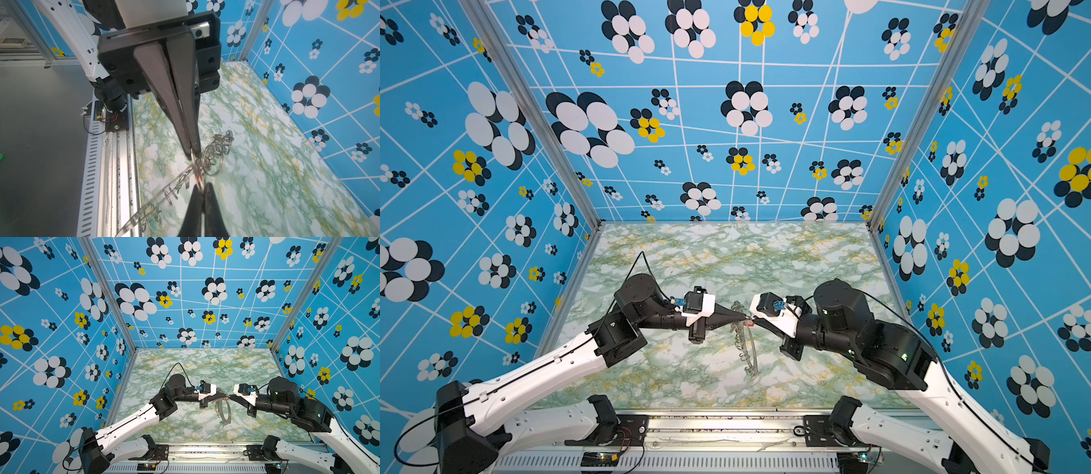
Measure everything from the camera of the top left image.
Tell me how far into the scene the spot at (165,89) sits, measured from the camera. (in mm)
89
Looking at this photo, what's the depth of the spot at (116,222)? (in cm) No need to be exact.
33
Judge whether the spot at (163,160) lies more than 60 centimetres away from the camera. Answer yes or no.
no
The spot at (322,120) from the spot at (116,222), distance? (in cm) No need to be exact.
81
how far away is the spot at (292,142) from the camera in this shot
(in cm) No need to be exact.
58
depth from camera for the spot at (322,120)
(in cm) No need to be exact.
58
